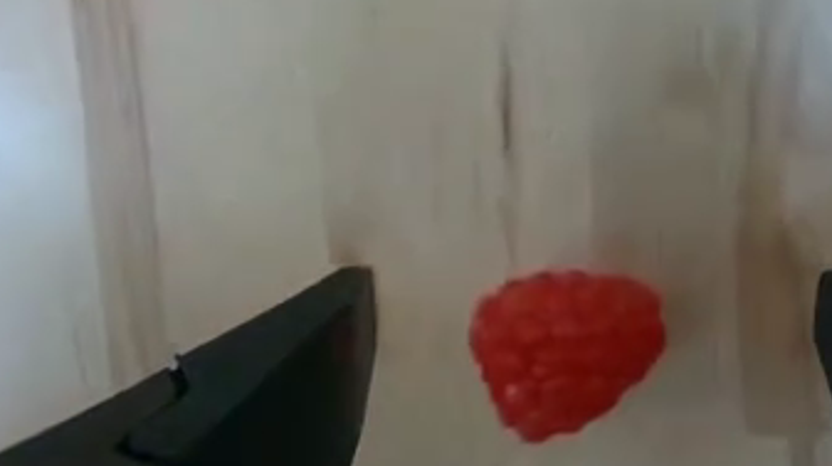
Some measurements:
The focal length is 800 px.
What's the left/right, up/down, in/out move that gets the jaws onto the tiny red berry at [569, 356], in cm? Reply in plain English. About 0.3 cm left, 1.4 cm down and 0.8 cm forward.
